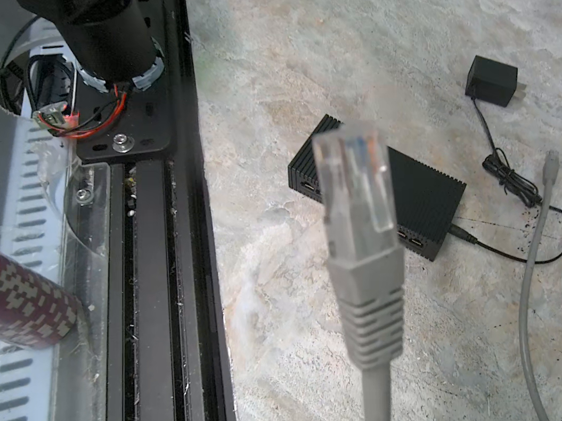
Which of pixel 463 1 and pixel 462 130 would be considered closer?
pixel 462 130

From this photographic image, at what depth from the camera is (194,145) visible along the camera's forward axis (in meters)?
0.365

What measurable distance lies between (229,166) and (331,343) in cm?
17.2

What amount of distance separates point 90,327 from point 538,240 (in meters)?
0.352

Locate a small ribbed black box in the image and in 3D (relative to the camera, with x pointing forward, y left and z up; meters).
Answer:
[429, 198], at (0.281, -0.123, 0.010)

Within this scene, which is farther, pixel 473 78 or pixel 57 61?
pixel 57 61

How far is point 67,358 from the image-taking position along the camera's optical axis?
273mm

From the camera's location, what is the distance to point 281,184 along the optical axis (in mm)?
331

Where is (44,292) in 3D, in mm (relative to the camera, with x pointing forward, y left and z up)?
(259, 136, -48)

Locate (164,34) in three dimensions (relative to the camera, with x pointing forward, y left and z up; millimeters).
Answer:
(421, 107, 163)

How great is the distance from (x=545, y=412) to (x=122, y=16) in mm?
429

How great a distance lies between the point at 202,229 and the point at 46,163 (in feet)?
0.411

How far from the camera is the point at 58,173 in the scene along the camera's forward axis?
34.8 cm

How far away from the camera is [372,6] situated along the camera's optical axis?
17.81 inches

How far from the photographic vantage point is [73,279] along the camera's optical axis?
30.1cm

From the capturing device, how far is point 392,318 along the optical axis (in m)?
0.066

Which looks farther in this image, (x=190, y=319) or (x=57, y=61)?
(x=57, y=61)

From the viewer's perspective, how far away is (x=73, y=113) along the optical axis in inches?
14.52
